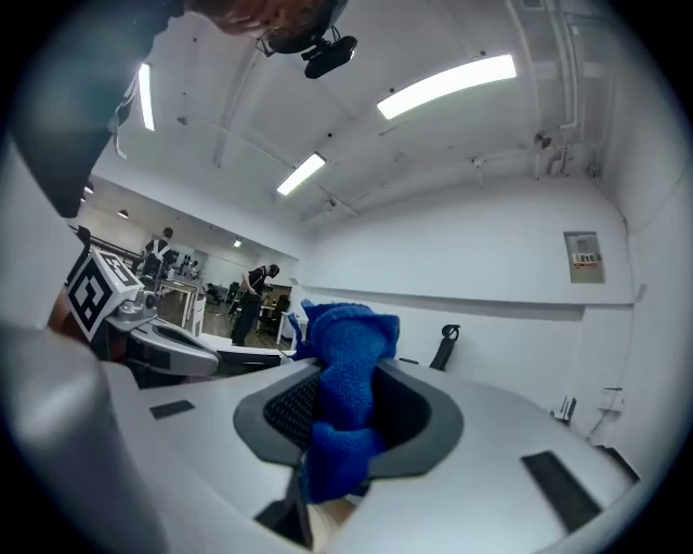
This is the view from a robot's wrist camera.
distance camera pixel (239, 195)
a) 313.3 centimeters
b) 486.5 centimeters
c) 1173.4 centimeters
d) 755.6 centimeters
a
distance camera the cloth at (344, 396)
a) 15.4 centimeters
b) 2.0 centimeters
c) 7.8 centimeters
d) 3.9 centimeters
c
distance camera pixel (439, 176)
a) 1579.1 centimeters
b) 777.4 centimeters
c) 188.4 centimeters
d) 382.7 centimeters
c
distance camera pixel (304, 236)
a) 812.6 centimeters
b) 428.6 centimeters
b
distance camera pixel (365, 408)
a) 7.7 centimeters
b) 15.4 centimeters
a
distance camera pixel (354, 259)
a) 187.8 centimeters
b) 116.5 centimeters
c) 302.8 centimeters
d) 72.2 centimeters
c
